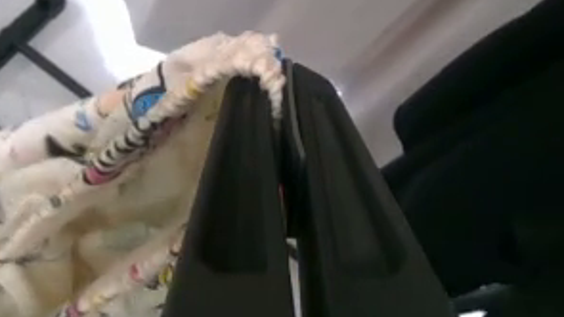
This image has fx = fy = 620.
How far do you reckon the spot at pixel (350, 65) is from the spot at pixel (25, 107)? Answer in inches.
~20.9 inches
Give the depth of the spot at pixel (106, 16) relative to the camera. Answer in inches.
~41.6 inches
Please report the distance between the lens and the spot at pixel (350, 65). Answer in inches.
~39.2 inches
Camera-to-spot at pixel (77, 44) range? Answer in inches.
~40.2 inches
Quick check: how far is the spot at pixel (16, 12) from the spot at pixel (404, 21)? Answer in inches.
~25.1 inches
